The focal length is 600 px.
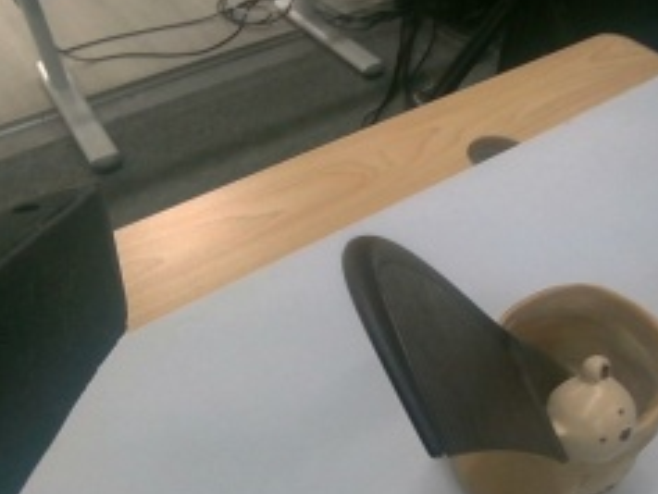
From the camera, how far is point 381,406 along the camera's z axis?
29.2 cm

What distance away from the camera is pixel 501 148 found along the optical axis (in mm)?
464

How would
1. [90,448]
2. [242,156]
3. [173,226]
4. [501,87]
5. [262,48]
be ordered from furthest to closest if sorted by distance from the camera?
[262,48], [242,156], [501,87], [173,226], [90,448]

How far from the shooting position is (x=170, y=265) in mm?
385

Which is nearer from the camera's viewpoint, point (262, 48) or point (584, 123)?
point (584, 123)

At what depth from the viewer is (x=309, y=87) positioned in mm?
1661

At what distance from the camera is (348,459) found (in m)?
0.274

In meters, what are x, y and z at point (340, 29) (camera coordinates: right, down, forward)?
(0.038, -0.667, 1.864)

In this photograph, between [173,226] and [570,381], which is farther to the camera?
[173,226]

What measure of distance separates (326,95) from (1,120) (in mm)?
798

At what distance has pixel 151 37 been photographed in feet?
5.998

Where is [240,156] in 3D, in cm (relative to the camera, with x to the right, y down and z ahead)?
(-20.6, -21.3, 145.4)

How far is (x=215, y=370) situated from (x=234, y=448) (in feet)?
0.145

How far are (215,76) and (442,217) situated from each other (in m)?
1.430

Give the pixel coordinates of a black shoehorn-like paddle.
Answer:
(445, 351)

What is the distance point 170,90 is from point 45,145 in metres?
0.347

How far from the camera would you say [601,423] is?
176 millimetres

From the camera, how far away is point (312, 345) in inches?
12.52
